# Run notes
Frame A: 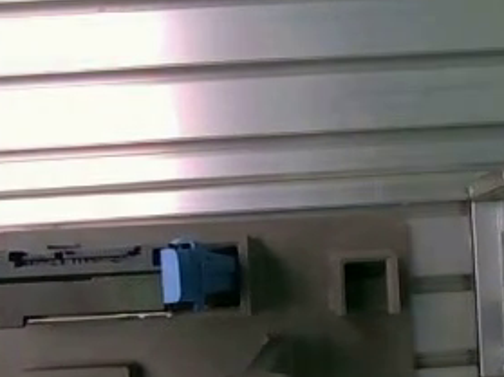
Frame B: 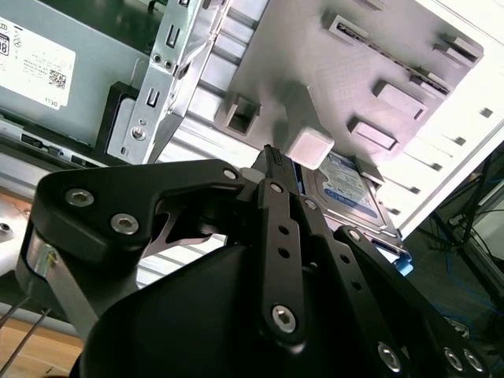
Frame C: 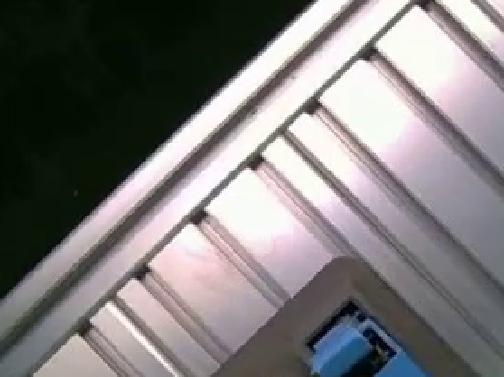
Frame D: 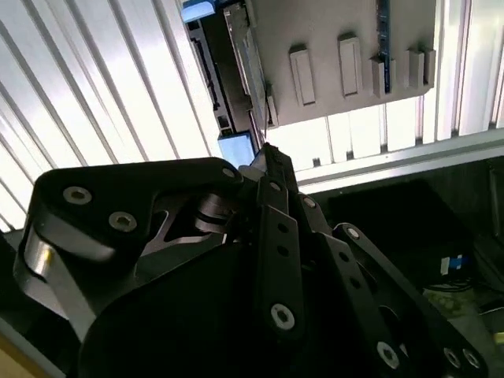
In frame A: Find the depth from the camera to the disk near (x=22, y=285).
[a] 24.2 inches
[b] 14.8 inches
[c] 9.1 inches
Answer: [c] 9.1 inches
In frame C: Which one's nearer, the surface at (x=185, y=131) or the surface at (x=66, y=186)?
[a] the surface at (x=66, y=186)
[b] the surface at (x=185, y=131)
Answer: [b] the surface at (x=185, y=131)
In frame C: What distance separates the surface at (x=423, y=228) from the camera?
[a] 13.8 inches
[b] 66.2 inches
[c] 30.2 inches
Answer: [a] 13.8 inches
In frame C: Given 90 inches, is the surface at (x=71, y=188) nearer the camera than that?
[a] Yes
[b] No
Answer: [a] Yes
